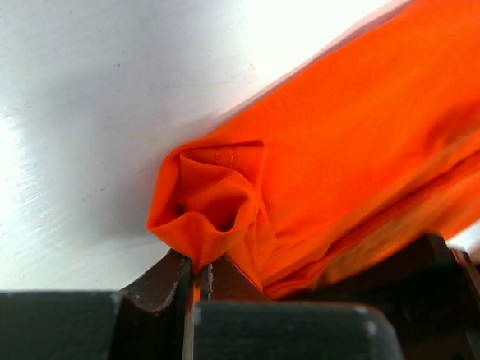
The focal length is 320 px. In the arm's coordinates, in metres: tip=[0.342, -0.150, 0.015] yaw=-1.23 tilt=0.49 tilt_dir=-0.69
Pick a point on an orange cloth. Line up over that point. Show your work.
Orange cloth: pixel (348, 148)
Spot straight below the gripper: (199, 231)
Offset right in the picture ~ 0.081 m
Offset up in the picture ~ 0.028 m
Picture right, in the arm's axes = (cos(yaw), sin(yaw)) = (cos(-1.23), sin(-1.23)) = (0.334, -0.942)
Picture up, in the arm's axes = (-sin(yaw), cos(yaw)) = (0.942, 0.334)
Move = offset right * picture right + offset up * picture up = 0.081 * (0.334, -0.942) + 0.028 * (0.942, 0.334) = (0.053, -0.067) m
Target = tip + move = (0.342, -0.150) + (0.053, -0.067) = (0.395, -0.217) m
Distance to move = sqrt(0.053**2 + (-0.067)**2) = 0.085 m
Lined up already (within 0.02 m)? 0.085 >= 0.02, so no
